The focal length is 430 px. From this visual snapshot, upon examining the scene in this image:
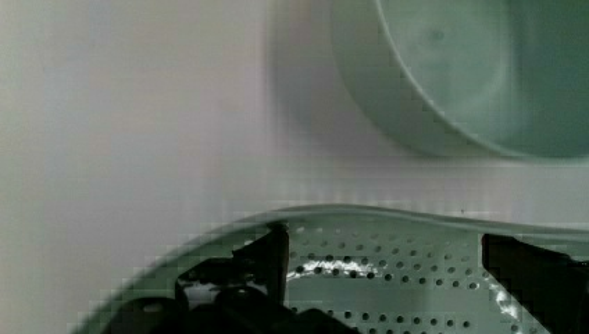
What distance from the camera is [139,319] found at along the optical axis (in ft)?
0.31

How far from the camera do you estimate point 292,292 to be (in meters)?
0.21

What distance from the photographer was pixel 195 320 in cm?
10.1

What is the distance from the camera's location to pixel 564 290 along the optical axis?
121 mm

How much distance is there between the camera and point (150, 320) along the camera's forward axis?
9.3cm

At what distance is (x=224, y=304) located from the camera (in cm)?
10.1

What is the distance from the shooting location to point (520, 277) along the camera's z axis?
14.7cm
